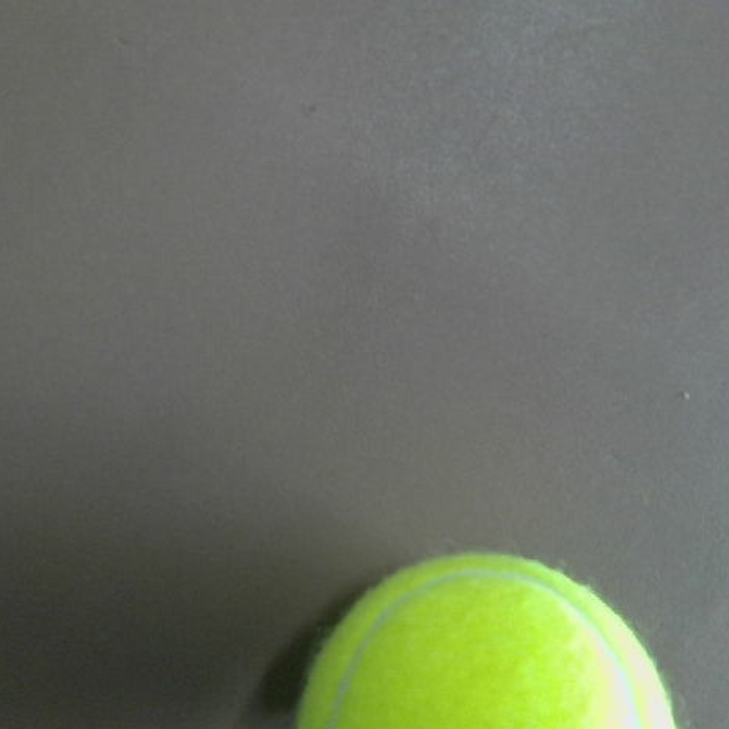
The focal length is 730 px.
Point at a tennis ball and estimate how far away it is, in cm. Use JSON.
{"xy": [478, 652], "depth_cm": 11.9}
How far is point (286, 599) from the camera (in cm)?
16.3
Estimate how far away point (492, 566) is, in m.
0.137
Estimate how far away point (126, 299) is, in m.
0.155
